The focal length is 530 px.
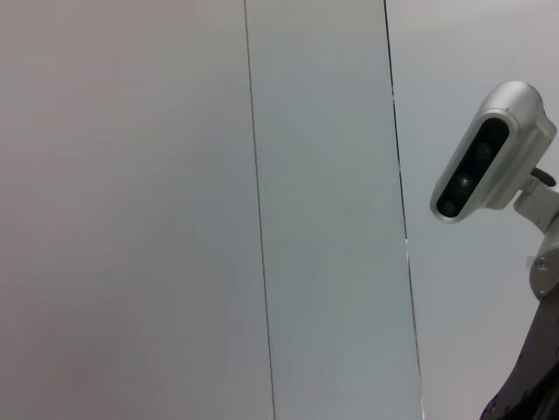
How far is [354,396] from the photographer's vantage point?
2.285 feet

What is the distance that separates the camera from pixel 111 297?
39.8 cm

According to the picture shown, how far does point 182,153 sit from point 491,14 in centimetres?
60.2

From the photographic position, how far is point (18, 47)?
36.2 centimetres

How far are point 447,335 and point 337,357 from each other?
0.959 feet

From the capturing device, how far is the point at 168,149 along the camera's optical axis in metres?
0.465

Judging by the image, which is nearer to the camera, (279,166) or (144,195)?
(144,195)

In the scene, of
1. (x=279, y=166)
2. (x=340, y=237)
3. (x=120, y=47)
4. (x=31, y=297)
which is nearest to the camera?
(x=31, y=297)

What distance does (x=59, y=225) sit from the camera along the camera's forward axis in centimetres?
37.1

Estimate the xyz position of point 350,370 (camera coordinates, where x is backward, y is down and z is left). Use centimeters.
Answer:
(-69.8, 20.7, -10.0)

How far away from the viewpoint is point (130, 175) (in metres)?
0.427

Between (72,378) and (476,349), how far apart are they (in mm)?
680

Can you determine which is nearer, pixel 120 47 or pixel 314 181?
pixel 120 47

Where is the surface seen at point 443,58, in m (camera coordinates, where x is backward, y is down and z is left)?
(-0.871, -0.250, -0.275)

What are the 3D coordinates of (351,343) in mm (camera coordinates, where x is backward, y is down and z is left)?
(-709, 174, -103)

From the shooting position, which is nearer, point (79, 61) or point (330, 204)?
point (79, 61)

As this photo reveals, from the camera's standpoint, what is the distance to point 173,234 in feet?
1.502

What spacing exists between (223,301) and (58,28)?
0.267 m

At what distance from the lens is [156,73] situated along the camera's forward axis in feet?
1.521

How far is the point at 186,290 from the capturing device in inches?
18.22

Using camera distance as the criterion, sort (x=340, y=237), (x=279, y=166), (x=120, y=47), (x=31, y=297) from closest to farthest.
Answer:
1. (x=31, y=297)
2. (x=120, y=47)
3. (x=279, y=166)
4. (x=340, y=237)

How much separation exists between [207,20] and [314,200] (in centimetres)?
25.0

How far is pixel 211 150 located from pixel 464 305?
21.78 inches
